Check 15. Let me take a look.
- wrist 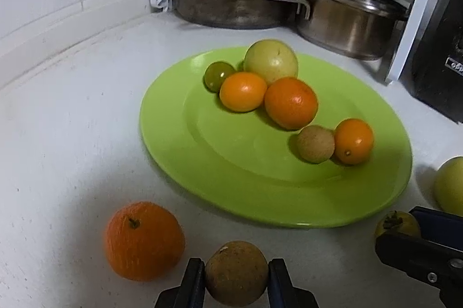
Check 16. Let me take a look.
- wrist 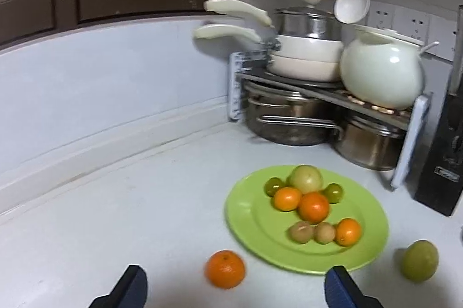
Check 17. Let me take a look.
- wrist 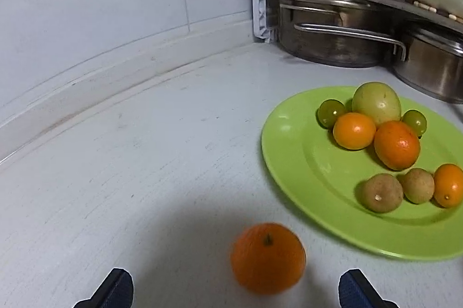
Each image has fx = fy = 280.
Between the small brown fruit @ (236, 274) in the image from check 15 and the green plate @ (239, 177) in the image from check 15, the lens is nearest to the small brown fruit.
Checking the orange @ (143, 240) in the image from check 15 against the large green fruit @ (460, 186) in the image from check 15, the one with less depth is the orange.
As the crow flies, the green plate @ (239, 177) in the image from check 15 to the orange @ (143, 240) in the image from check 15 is 7.4 centimeters.
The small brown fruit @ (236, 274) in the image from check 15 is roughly 2.5 centimeters across.
